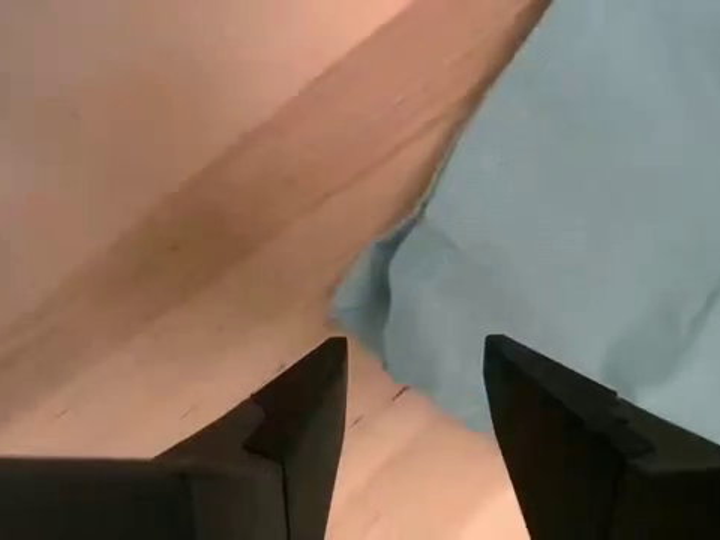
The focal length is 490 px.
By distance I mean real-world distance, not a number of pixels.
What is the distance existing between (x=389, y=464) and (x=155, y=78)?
0.106 m

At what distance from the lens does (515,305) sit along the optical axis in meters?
0.131

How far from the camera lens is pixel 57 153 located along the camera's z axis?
8.6 cm

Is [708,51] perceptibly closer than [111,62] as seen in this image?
No

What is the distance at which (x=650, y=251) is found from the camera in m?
0.143

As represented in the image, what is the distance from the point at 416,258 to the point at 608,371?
0.082 metres

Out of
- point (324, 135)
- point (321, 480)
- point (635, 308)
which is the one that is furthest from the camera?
point (635, 308)

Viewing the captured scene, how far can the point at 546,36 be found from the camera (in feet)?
0.368

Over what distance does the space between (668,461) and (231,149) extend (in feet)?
0.283

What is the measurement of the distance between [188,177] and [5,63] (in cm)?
3.2

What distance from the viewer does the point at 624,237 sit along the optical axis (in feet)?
0.453

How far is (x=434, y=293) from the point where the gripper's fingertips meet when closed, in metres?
0.019

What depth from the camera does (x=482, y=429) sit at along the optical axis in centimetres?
13.9

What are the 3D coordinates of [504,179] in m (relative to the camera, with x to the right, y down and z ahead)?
(0.036, -0.022, 0.119)

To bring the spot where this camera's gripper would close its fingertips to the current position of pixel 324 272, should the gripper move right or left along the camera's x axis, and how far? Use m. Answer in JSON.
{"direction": "left", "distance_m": 0.021}

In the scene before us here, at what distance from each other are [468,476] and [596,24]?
0.414 feet

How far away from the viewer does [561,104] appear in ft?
0.389

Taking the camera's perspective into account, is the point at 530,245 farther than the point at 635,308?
No

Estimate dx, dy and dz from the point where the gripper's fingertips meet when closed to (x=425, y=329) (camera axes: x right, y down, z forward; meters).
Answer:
(0.003, -0.005, 0.013)

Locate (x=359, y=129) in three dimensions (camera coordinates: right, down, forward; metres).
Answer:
(0.000, -0.030, 0.103)

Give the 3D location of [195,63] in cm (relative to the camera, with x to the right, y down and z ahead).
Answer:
(-3.0, -3.8, 8.9)

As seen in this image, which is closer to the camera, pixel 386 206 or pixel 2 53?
pixel 2 53

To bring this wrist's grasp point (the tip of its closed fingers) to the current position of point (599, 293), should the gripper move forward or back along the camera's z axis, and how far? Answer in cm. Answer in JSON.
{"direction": "forward", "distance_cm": 3.2}

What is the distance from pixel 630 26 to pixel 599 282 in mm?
68

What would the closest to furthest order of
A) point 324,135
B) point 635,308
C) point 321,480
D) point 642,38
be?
point 321,480
point 324,135
point 642,38
point 635,308

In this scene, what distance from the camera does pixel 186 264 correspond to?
0.323 feet

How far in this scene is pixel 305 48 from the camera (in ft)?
0.311
